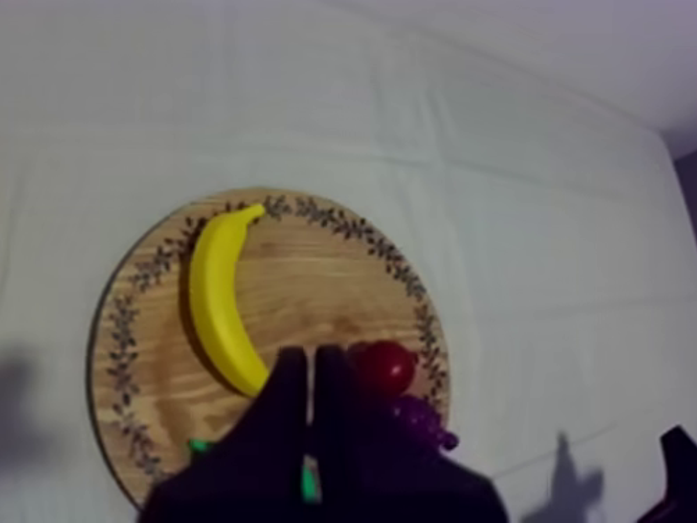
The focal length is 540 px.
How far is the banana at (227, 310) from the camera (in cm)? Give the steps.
Actual size ~ 13.2 cm
Opposite edges: (225, 212), (230, 385)
Apparent size = sqrt((230 - 225)**2 + (385 - 212)**2) = 173 px
Depth = focal length * actual size / apparent size = 540 * 13.2 / 173 = 41.2 cm
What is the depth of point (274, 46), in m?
0.534
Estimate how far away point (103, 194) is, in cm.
41.3
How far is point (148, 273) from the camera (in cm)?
39.9
